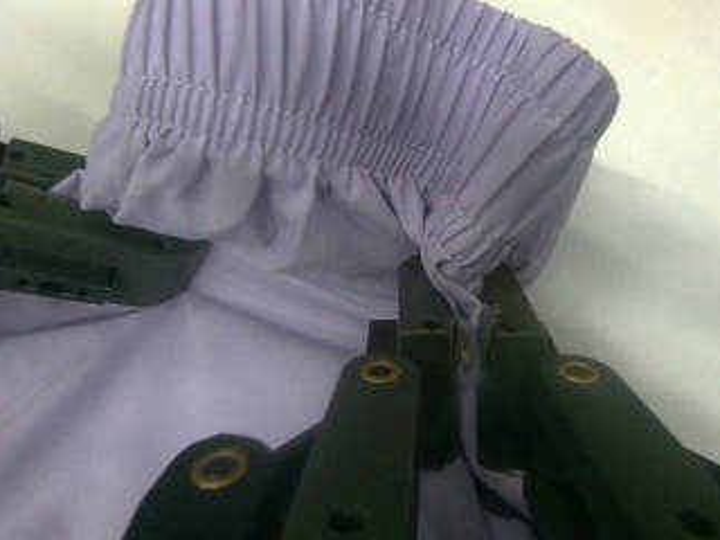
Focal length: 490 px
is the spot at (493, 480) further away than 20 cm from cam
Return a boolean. false
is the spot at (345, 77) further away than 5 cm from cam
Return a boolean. true
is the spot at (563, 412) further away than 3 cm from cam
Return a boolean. true
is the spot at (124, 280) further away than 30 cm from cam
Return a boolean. false
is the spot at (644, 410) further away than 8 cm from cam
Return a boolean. false
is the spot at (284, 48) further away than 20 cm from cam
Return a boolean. false
